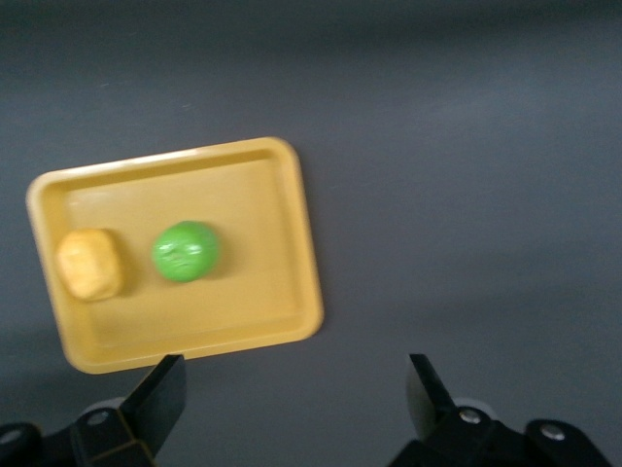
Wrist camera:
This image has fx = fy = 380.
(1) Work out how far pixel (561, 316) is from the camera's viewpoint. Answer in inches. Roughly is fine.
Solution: 21 in
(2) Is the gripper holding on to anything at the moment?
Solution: No, the gripper's fingers are open with nothing between them.
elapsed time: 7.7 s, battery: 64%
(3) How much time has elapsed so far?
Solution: 7.7 seconds
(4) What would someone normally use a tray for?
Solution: A tray is normally used for holding or carrying items such as food.
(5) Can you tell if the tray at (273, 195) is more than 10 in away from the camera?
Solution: yes
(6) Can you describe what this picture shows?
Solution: A yellow rectangular tray holding a round green object and a yellowish rounded lump sits on a dark grey surface, with two black gripper fingers at the bottom edge.
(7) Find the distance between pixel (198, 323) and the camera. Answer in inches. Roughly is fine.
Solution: 20 in
